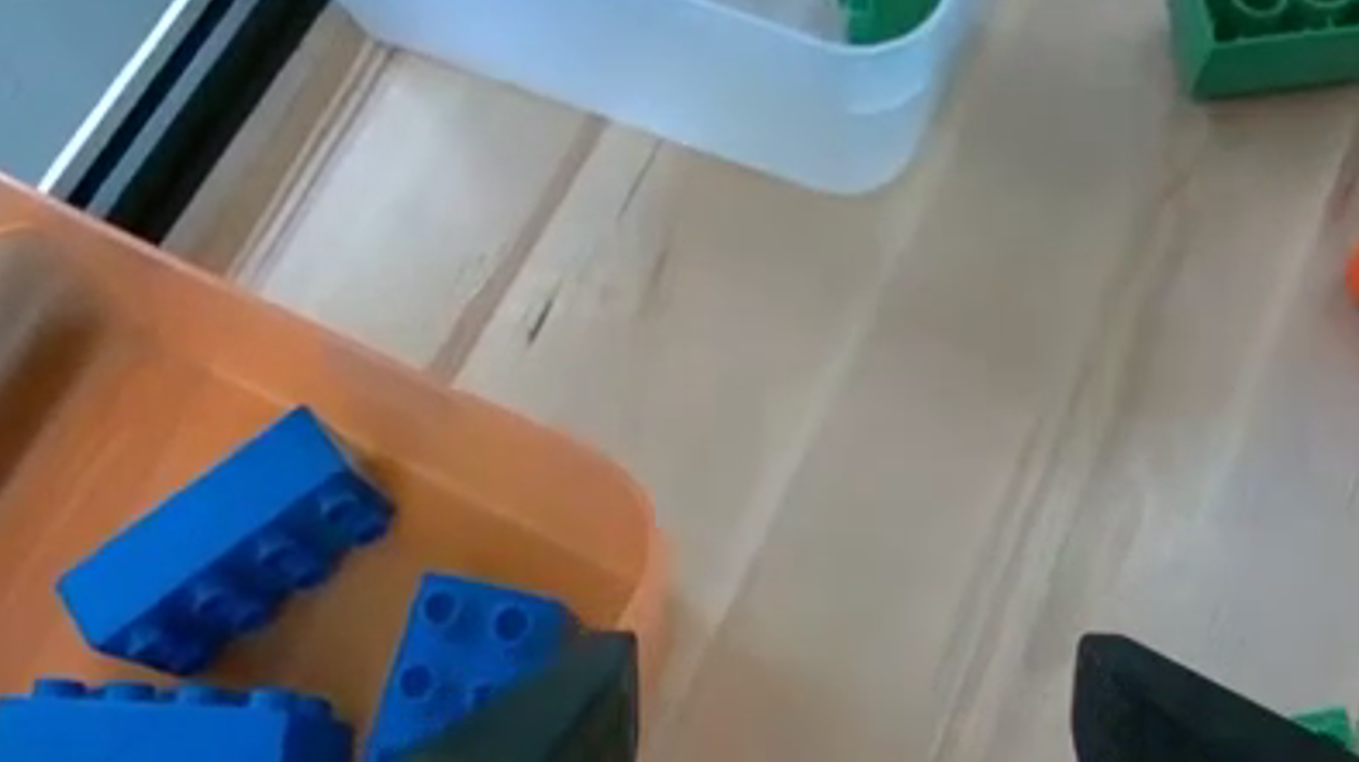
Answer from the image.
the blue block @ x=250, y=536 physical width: 3.4 centimetres
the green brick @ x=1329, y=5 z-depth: 26.6 centimetres
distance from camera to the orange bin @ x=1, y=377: 26.9 centimetres
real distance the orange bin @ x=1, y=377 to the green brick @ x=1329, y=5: 33.4 centimetres
